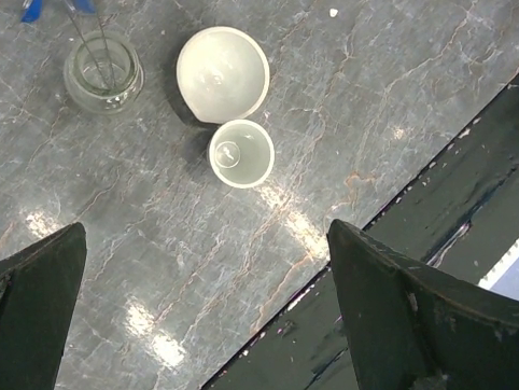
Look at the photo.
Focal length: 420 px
Q1. Relative to the gripper, is the small white round dish @ (x=223, y=71) on the left? True or false?
A1. False

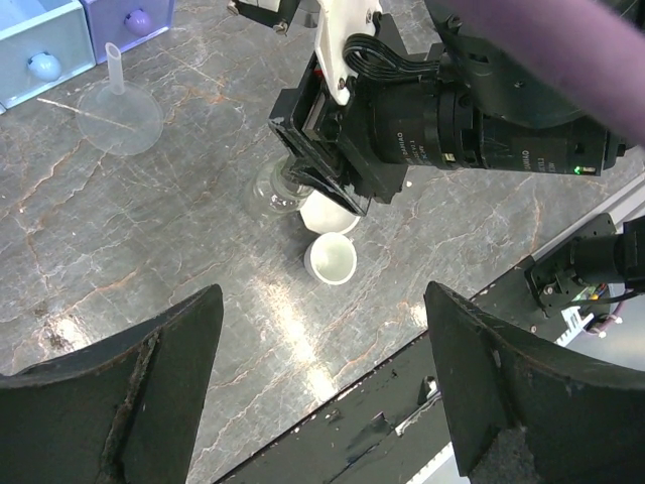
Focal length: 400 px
Q2. Relative to the gripper, is the purple bin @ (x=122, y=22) on the left? True or false?
A2. True

